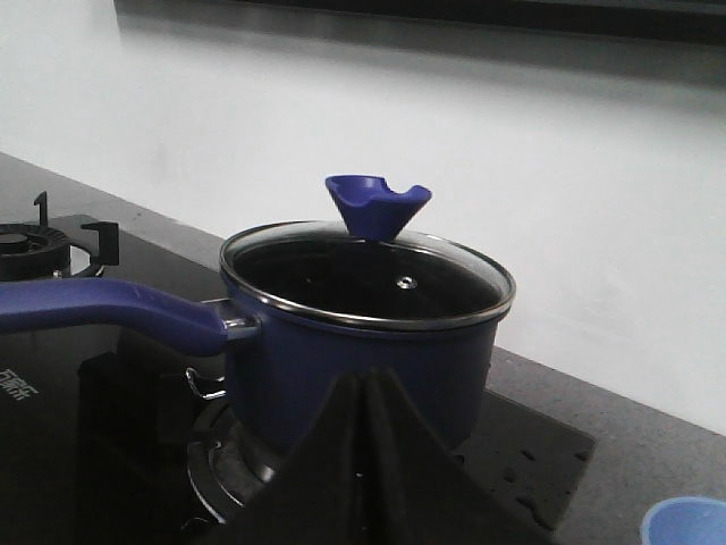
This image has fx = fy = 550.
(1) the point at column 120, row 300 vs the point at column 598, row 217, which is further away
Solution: The point at column 598, row 217.
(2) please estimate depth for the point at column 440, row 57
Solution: 567 mm.
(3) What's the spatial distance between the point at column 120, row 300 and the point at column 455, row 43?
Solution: 423 mm.
